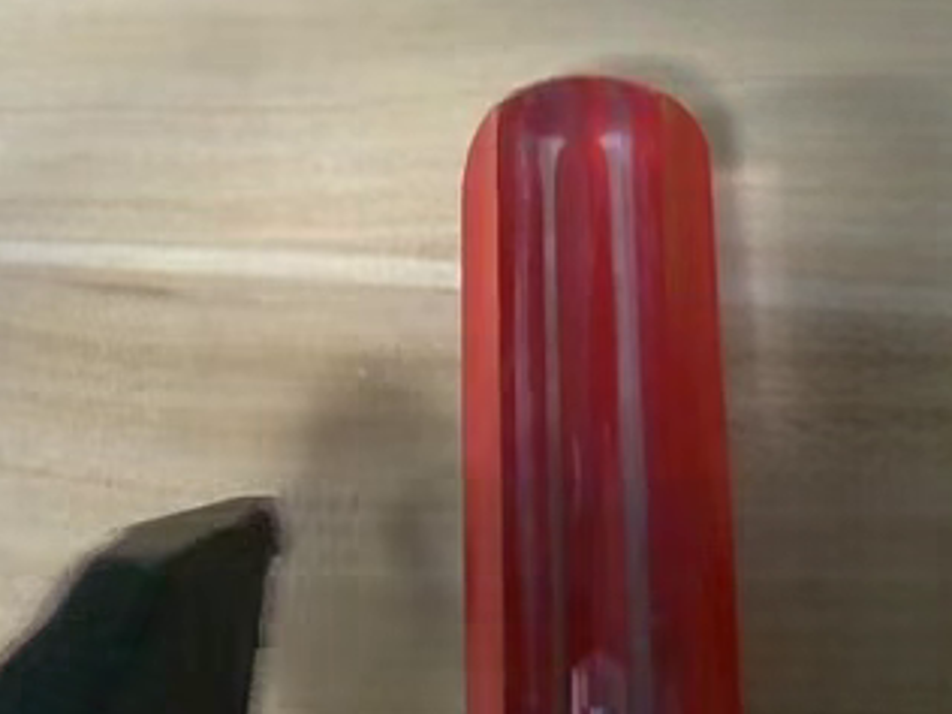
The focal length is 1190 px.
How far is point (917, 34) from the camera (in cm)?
12.1
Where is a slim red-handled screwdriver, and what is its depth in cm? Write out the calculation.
Position in the image: (598, 308)
Endpoints: (465, 597), (736, 587)
Size in the image = √((736 − 465)² + (597 − 587)²) = 271 px
Physical size ≈ 2.4 cm
Depth = focal length × physical size ÷ size in the image = 1190 × 2.4 ÷ 271 = 10.5 cm
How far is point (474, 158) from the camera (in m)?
0.12
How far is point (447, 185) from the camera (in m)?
0.12
